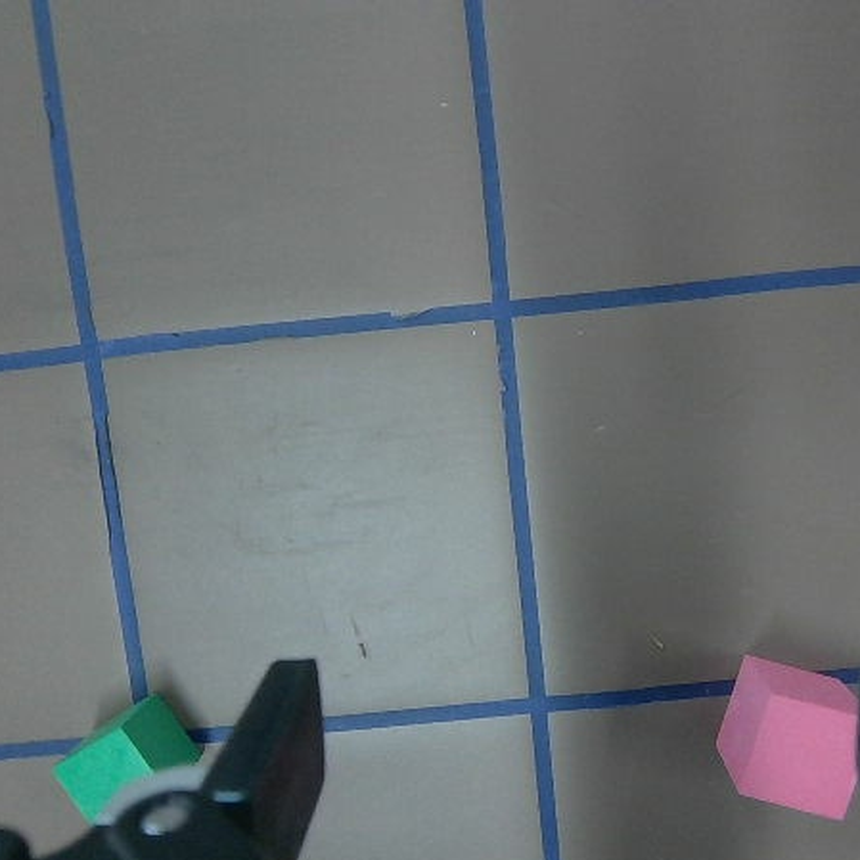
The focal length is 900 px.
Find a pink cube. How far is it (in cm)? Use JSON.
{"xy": [788, 732], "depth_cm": 46.8}
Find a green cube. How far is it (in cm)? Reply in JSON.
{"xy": [140, 742], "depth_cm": 49.7}
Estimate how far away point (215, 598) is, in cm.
52.7
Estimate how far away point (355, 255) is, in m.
0.503
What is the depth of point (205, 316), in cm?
50.7
